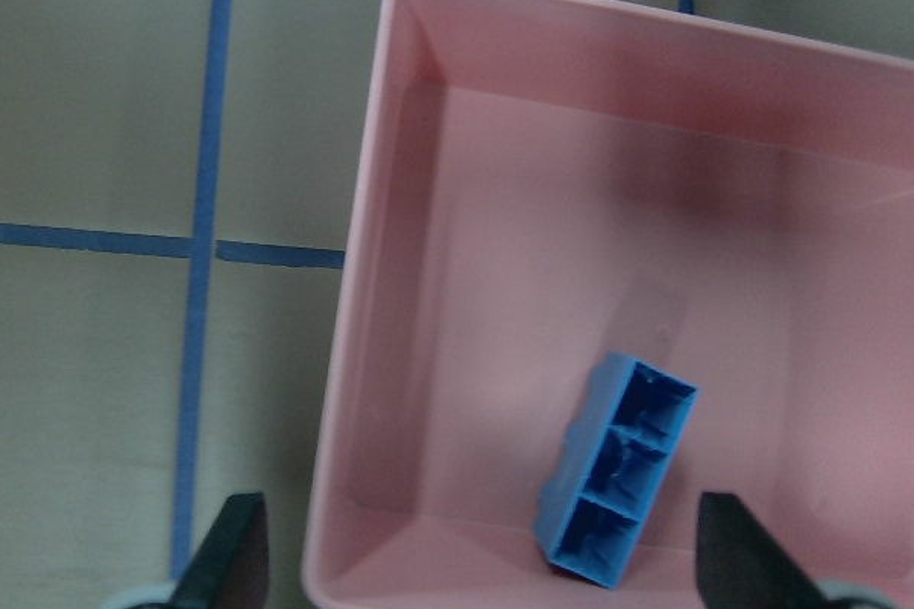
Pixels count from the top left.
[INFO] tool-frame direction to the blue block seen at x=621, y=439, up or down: Down
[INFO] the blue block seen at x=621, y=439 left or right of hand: Right
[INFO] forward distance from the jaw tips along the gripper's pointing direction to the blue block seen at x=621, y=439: 15cm
